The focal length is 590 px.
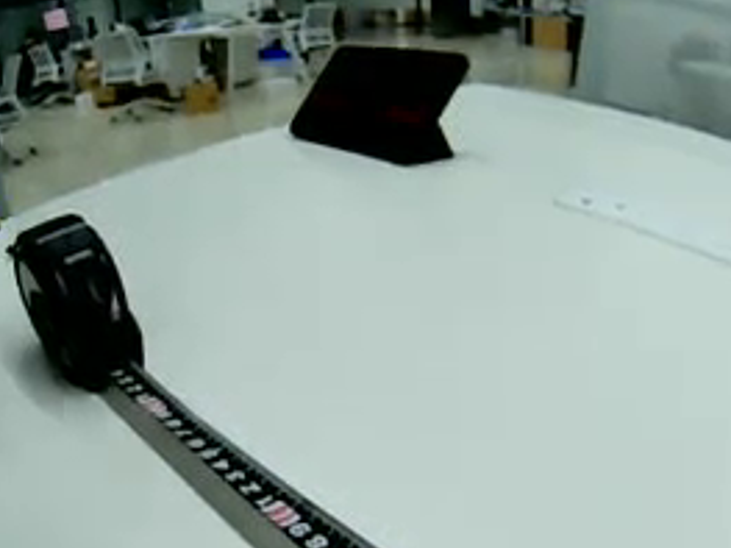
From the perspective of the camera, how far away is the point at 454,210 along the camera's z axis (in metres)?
0.478

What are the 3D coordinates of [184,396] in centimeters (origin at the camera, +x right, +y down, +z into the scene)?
(-9.0, 6.0, 27.9)

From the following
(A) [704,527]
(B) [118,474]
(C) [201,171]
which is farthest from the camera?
(C) [201,171]

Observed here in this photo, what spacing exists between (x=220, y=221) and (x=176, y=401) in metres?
0.242

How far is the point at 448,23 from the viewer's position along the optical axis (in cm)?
576.2

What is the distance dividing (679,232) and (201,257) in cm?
38.9

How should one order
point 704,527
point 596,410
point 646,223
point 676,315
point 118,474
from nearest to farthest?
point 704,527
point 118,474
point 596,410
point 676,315
point 646,223

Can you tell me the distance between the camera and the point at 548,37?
5168mm

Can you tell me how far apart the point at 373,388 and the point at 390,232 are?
0.180 metres

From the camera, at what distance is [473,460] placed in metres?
0.241

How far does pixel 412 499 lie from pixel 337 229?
26.2 cm

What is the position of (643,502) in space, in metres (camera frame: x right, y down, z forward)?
(0.120, 0.091, 0.215)

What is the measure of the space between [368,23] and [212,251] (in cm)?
603.8

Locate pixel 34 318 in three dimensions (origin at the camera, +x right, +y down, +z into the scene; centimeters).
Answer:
(-19.5, 2.3, 30.9)

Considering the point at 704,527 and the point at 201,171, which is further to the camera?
the point at 201,171

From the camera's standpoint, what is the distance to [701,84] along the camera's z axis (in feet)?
3.226

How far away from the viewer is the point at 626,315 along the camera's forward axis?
0.339 meters

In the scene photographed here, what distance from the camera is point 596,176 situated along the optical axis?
1.845 feet

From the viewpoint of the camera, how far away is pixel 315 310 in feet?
1.140

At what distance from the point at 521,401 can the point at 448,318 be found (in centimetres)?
7.8

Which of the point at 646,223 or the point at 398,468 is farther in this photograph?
the point at 646,223

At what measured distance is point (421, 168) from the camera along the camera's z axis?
22.66 inches

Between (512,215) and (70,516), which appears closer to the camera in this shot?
(70,516)
